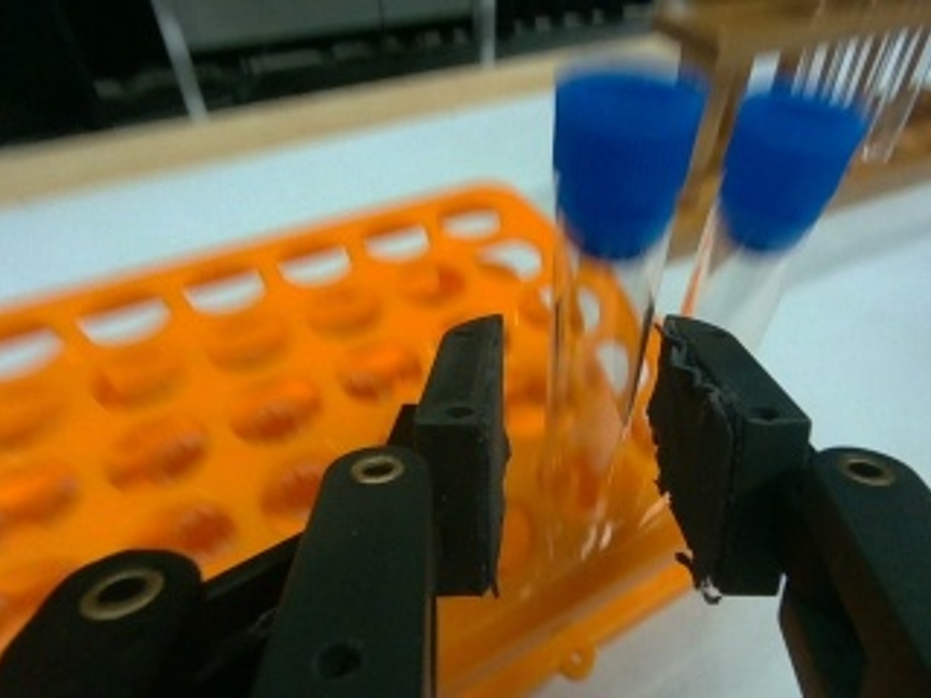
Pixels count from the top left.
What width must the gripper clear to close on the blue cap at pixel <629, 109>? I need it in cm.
About 1.4 cm across.

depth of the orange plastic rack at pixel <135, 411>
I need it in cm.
I'd say 12.7 cm.

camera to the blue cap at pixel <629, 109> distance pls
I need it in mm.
Maybe 60 mm.

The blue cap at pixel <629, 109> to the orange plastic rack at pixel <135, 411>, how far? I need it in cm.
Just about 11.6 cm.

